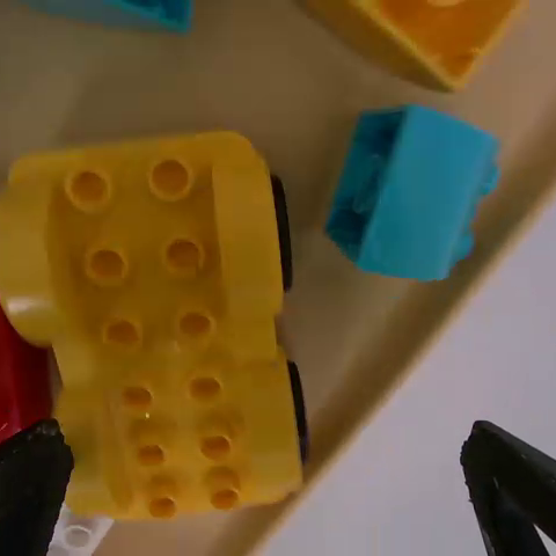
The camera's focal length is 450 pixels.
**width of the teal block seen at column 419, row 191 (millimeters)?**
34 millimeters

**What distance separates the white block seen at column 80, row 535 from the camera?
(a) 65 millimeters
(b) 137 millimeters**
(b)

